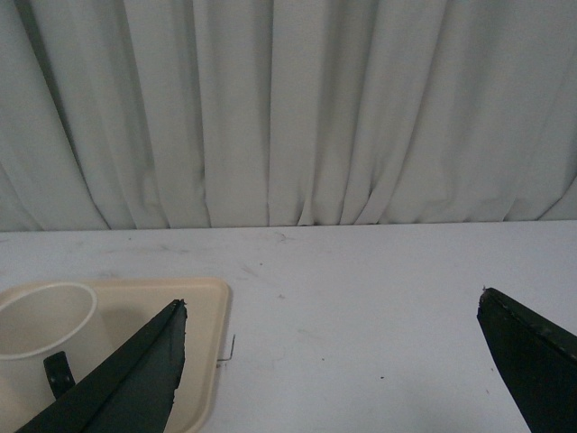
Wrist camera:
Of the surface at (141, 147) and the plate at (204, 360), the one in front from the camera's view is the plate at (204, 360).
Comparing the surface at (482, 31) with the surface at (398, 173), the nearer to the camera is the surface at (482, 31).
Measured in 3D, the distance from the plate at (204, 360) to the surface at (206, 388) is 41 millimeters.
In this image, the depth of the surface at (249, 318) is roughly 449 millimeters.
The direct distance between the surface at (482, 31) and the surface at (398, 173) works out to 216 millimeters.
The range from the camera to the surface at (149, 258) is 561 millimeters.
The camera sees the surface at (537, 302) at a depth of 472 millimeters.
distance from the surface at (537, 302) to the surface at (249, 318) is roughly 381 millimeters
